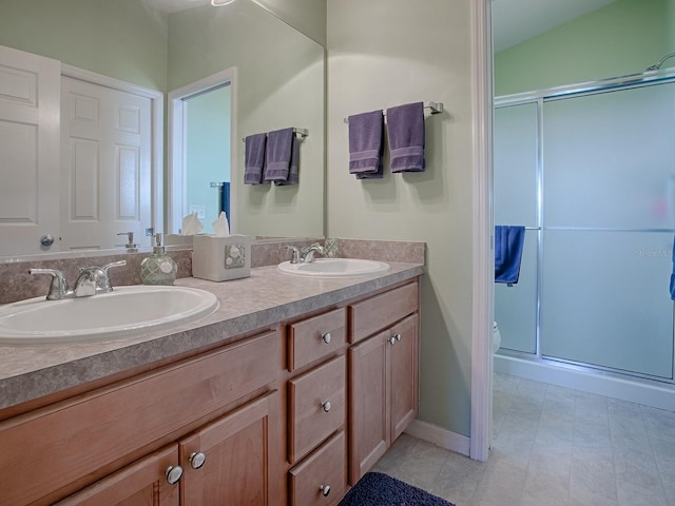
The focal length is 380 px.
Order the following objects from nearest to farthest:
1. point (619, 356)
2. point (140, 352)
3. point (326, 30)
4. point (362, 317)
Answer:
1. point (140, 352)
2. point (362, 317)
3. point (326, 30)
4. point (619, 356)

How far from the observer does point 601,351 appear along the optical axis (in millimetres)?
2588

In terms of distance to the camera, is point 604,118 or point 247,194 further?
point 604,118

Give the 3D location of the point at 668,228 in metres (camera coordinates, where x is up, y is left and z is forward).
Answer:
(0.16, -2.09, 2.37)

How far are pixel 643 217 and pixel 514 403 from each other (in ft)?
4.89

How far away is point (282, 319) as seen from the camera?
98cm

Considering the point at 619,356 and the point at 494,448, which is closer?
the point at 494,448

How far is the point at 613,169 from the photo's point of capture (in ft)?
8.35

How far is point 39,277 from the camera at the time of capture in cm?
103

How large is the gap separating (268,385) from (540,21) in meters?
3.23

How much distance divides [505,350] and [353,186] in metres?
1.80

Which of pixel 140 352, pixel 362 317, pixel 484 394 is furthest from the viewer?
pixel 484 394

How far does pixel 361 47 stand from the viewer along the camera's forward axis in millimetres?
1987

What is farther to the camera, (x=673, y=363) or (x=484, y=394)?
(x=673, y=363)

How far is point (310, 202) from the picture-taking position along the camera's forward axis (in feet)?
6.88

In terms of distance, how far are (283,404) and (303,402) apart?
0.08 m

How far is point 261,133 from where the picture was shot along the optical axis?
6.15 ft

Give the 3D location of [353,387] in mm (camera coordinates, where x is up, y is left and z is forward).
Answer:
(-463, -56, 1292)

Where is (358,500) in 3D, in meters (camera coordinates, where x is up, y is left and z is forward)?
(-0.93, -0.08, 1.41)

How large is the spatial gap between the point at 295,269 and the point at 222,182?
50cm

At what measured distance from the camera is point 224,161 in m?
1.64

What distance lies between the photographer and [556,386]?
8.05 ft

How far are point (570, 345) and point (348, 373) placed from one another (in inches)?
85.6
